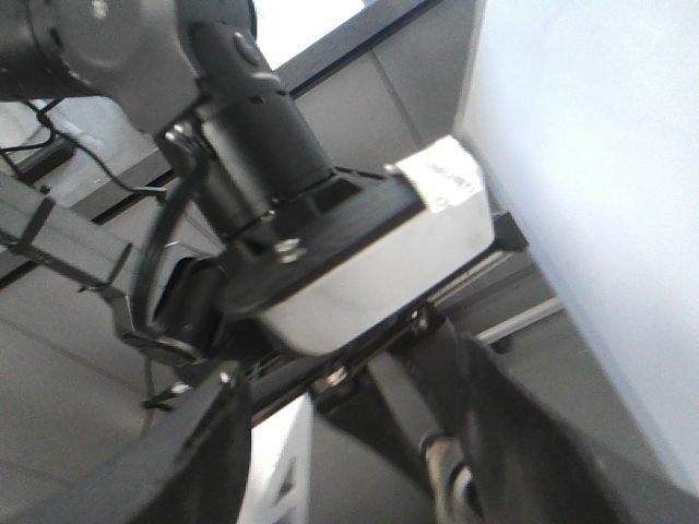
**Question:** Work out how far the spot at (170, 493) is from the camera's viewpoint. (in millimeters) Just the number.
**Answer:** 69

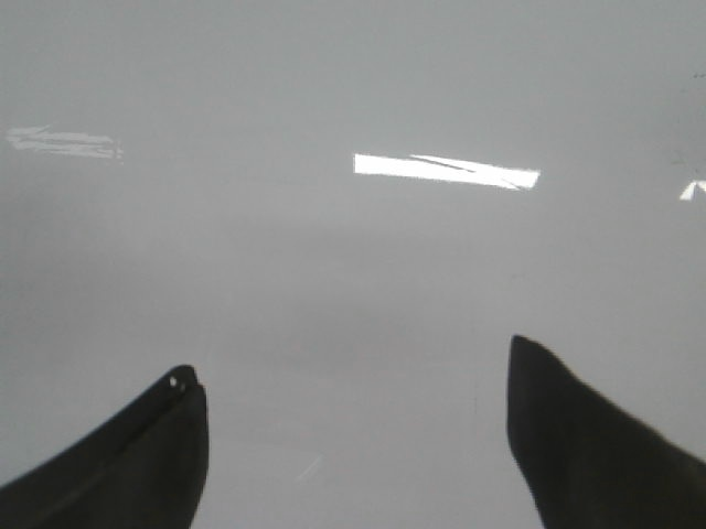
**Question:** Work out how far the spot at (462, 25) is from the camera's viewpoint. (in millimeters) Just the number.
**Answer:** 389

